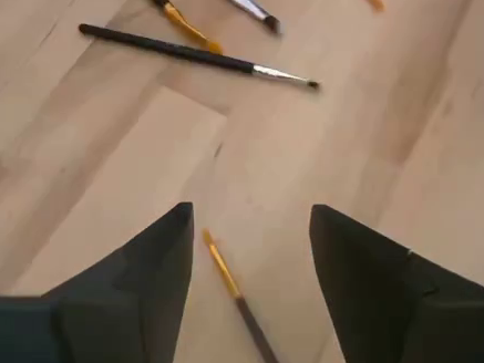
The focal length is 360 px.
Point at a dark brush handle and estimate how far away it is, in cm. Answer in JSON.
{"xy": [178, 51], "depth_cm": 20.1}
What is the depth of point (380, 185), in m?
0.180
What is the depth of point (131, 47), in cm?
20.6
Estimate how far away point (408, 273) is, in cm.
6.4
